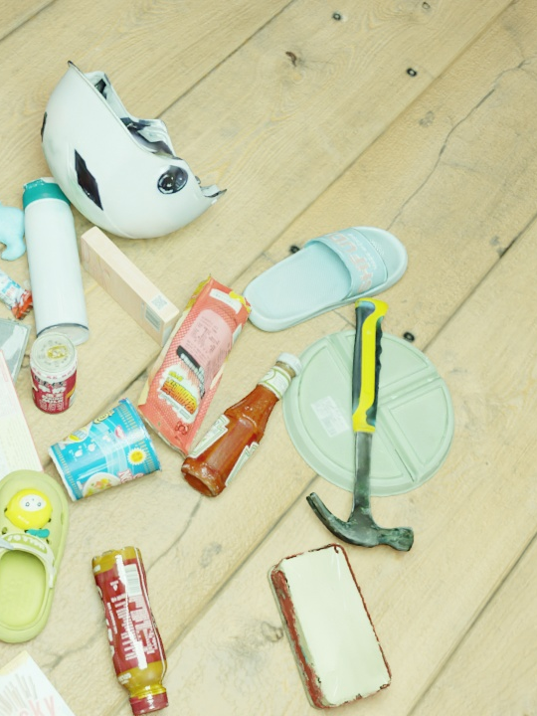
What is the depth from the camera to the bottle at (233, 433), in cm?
111.6
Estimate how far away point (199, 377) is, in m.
1.082
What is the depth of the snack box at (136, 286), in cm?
115.6
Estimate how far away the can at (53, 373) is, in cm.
106.9
